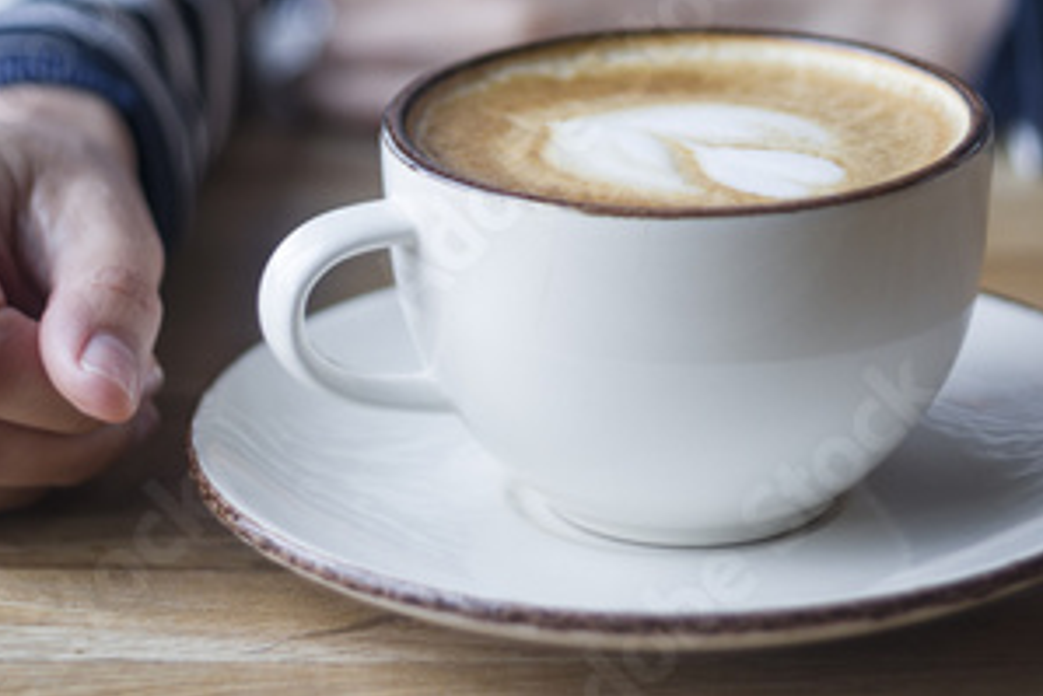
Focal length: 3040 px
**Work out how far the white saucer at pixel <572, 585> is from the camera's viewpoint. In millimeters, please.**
The camera sees the white saucer at pixel <572, 585> at a depth of 471 mm.

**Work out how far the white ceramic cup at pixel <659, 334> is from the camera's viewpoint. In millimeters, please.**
The camera sees the white ceramic cup at pixel <659, 334> at a depth of 468 mm.

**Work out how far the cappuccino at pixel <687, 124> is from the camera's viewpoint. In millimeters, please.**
The camera sees the cappuccino at pixel <687, 124> at a depth of 518 mm.

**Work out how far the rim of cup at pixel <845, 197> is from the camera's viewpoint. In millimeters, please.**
The camera sees the rim of cup at pixel <845, 197> at a depth of 466 mm.

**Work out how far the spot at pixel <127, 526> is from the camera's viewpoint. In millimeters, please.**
The camera sees the spot at pixel <127, 526> at a depth of 520 mm.

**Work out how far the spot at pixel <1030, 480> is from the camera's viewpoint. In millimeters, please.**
The camera sees the spot at pixel <1030, 480> at a depth of 505 mm.

